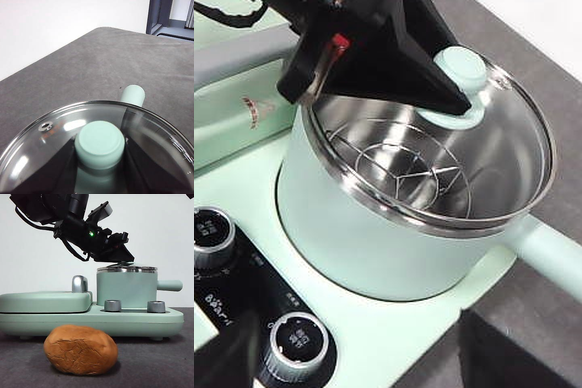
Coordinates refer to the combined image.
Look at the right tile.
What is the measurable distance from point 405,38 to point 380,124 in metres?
0.117

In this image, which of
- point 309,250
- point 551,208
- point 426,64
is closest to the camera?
point 426,64

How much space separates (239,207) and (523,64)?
45.1 cm

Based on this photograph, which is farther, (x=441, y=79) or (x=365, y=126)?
(x=365, y=126)

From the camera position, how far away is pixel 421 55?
28.0cm

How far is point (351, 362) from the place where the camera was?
1.054 ft

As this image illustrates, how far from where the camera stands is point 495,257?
1.331ft

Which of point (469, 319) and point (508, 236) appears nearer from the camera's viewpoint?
point (469, 319)

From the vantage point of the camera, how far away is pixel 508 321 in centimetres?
44.6

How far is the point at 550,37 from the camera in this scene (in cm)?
70.9

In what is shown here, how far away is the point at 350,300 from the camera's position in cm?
34.5

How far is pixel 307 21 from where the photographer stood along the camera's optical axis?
0.259 m

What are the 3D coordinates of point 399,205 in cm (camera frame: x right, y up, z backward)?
(0.6, -0.6, -28.6)

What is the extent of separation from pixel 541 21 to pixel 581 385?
45.6 cm

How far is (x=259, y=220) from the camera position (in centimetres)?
35.7

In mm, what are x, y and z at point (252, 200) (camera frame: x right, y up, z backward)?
(-90, -5, -364)

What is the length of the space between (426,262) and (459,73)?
0.347 ft
